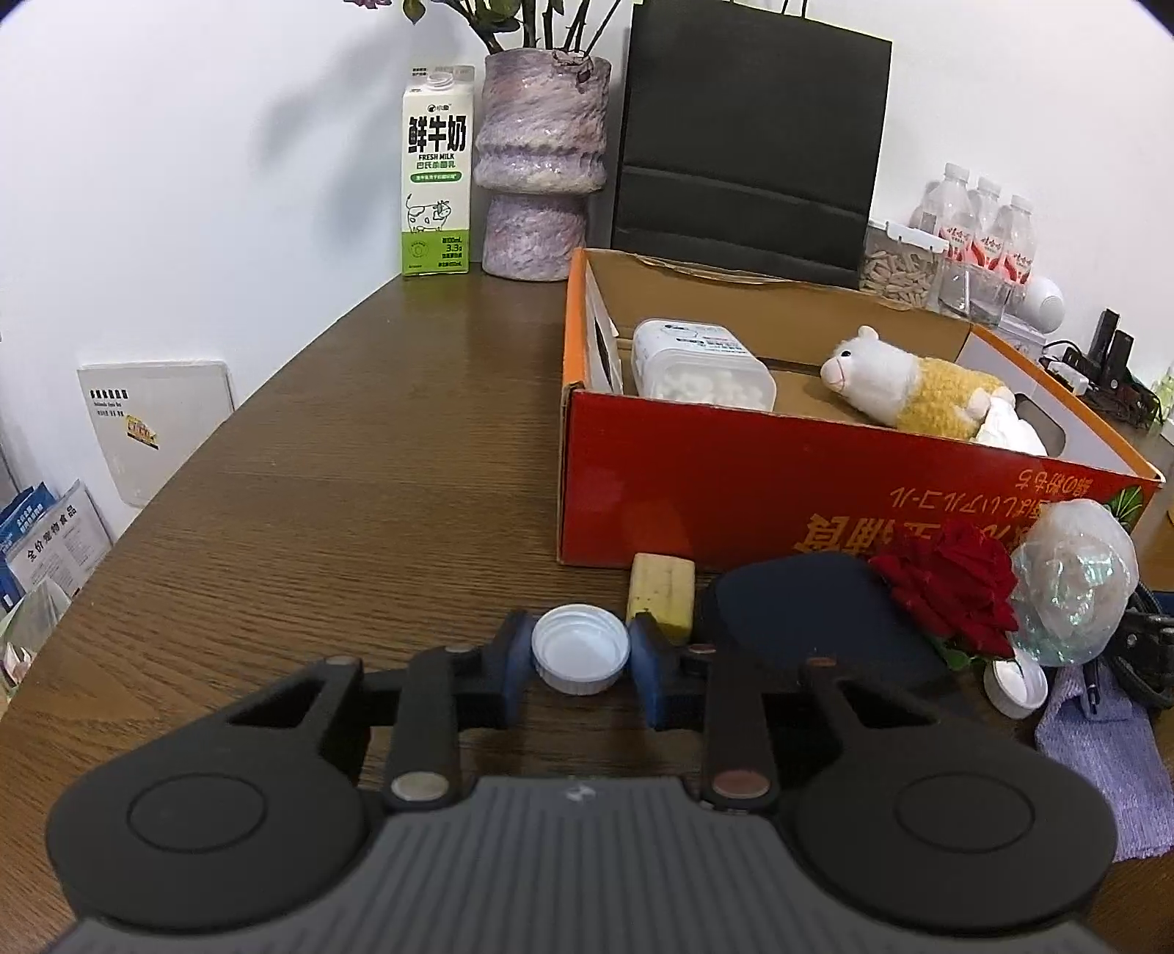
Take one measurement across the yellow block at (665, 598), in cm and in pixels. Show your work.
Real size ~ 2.2 cm
Edge pixels: (628, 593), (694, 602)
Apparent size = sqrt((694 - 628)**2 + (602 - 593)**2) = 67 px
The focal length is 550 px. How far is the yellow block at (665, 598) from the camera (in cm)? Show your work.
Depth = focal length * real size / apparent size = 550 * 2.2 / 67 = 18.1 cm
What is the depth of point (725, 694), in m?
0.084
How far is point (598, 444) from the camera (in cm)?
16.6
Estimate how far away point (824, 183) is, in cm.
44.1
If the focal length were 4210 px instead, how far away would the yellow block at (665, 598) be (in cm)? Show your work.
Depth = focal length * real size / apparent size = 4210 * 2.2 / 67 = 138.2 cm
